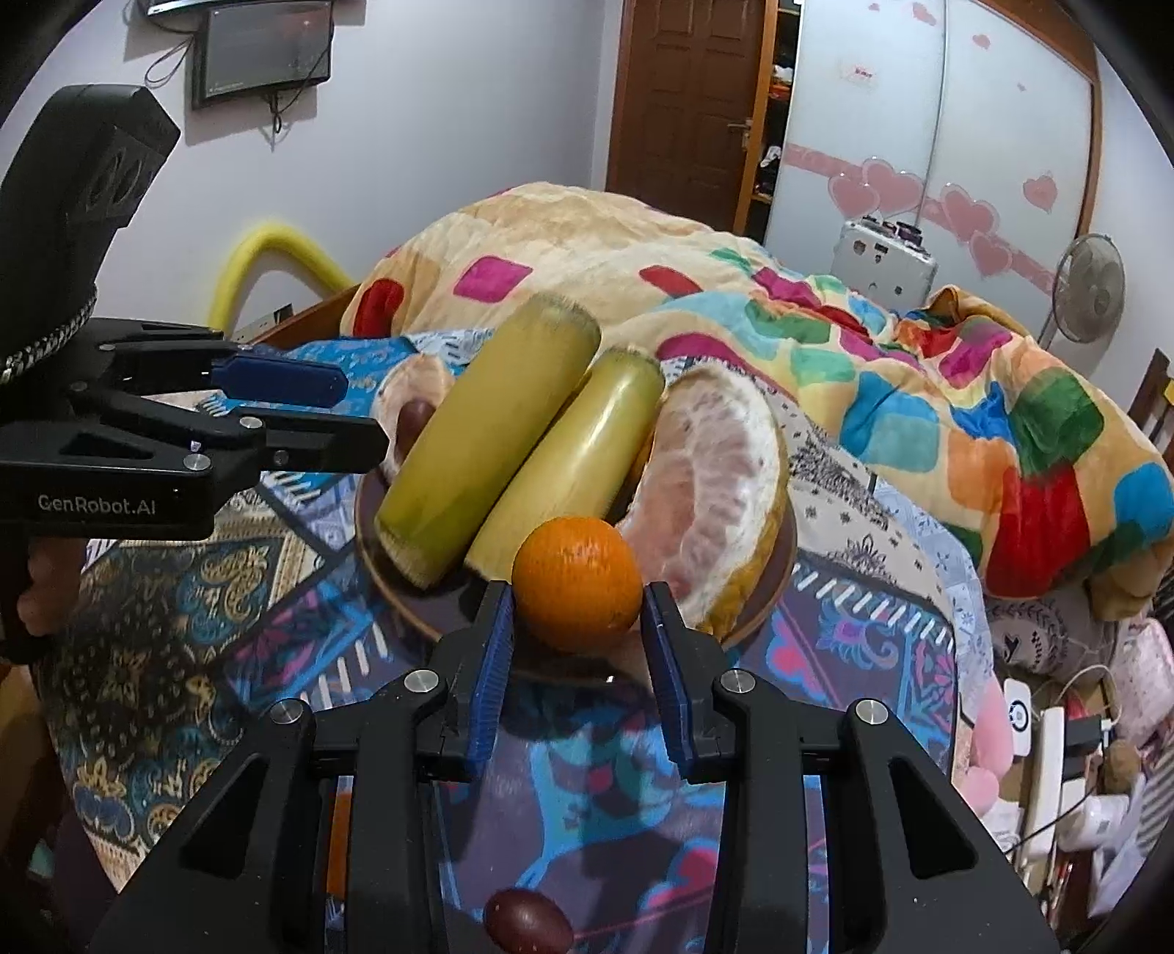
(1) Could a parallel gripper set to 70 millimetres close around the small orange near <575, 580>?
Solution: Yep
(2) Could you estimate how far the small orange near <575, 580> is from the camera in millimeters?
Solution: Close to 107 millimetres.
